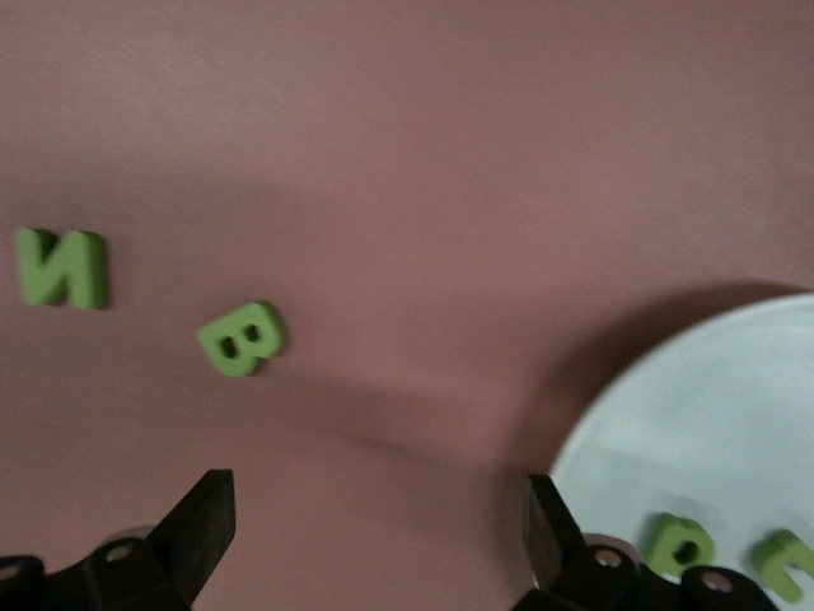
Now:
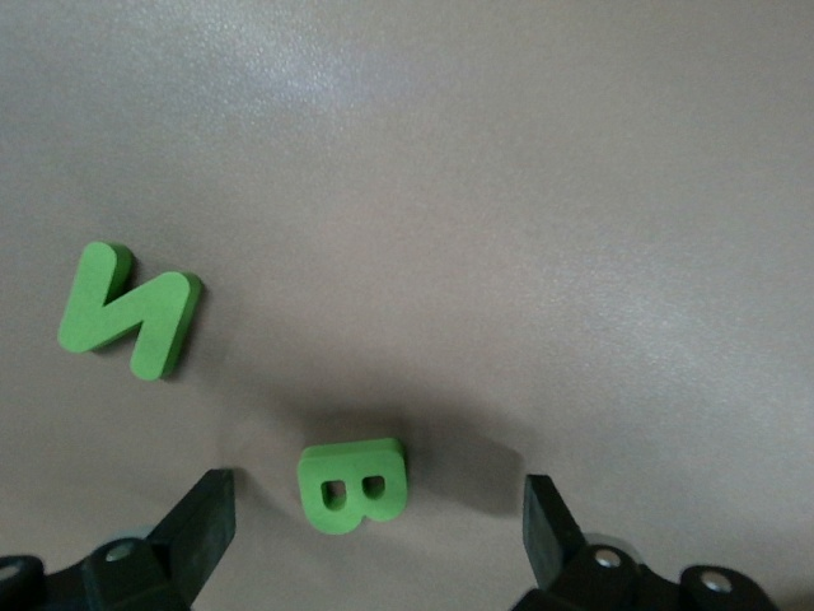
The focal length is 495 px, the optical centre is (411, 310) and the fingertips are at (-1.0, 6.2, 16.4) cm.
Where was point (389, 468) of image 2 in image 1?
[256, 317]
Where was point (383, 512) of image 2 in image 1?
[267, 349]
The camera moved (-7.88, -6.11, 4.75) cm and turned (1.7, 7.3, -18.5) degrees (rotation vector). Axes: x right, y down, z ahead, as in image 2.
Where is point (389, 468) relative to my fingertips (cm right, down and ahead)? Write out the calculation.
Match in image 1: (256, 317)
Lens distortion: small
Without the rotation = (256, 317) rotated by (-1.7, -7.3, 18.5) degrees = (188, 270)
Shift in x = 188 - 389 = -201 px
Pixels from centre = 188 - 411 = -223 px
Depth = (focal length * move right - pixels from centre * move ahead) / shift = (495 * (-7.88) - (-223) * 4.75) / (-201) = (-3900.6 - (-1059.25)) / (-201) = -2841.35 / (-201) = 14.1 cm
Right of the camera = (x - centre x) * depth / focal length = (389 - 411) * 14.1 / 495 = -0.6 cm
Down from the camera = (y - centre y) * depth / focal length = (468 - 310) * 14.1 / 495 = 4.5 cm
Offset = (right, down, depth) - fingertips = (-0.6, 4.5, 14.1) - (-1.0, 6.2, 16.4) = (0.4, -1.7, -2.3) cm
Between the fingers? no
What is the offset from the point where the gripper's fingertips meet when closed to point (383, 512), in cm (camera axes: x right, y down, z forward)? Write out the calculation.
Match in image 1: (267, 349)
Lens distortion: small
Without the rotation = (267, 349) rotated by (-1.7, -7.3, 18.5) degrees = (189, 305)
Shift in y = 305 - 512 = -207 px
Pixels from centre = 305 - 310 = -5 px
Depth = (focal length * move down - pixels from centre * move ahead) / shift = (495 * (-6.11) - (-5) * 4.75) / (-207) = (-3024.45 - (-23.75)) / (-207) = -3000.7 / (-207) = 14.5 cm
Right of the camera = (x - centre x) * depth / focal length = (383 - 411) * 14.5 / 495 = -0.8 cm
Down from the camera = (y - centre y) * depth / focal length = (512 - 310) * 14.5 / 495 = 5.9 cm
Offset = (right, down, depth) - fingertips = (-0.8, 5.9, 14.5) - (-1.0, 6.2, 16.4) = (0.2, -0.3, -1.9) cm
Between the fingers? yes
